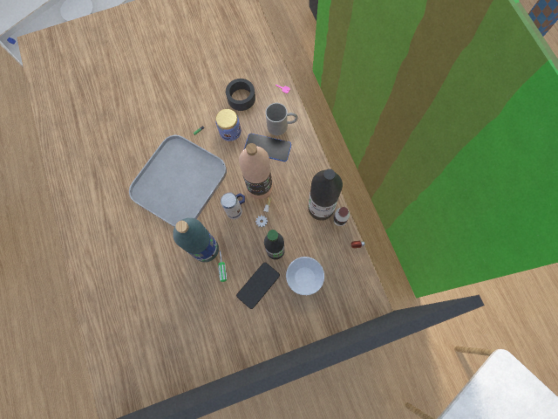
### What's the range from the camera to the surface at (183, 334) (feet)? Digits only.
4.2

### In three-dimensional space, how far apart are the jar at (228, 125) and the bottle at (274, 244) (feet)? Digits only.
1.5

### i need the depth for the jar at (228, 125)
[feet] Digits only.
4.5

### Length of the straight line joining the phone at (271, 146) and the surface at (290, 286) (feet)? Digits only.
1.6

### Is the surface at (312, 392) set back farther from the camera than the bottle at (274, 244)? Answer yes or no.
Yes

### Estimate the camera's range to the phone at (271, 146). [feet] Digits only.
4.7

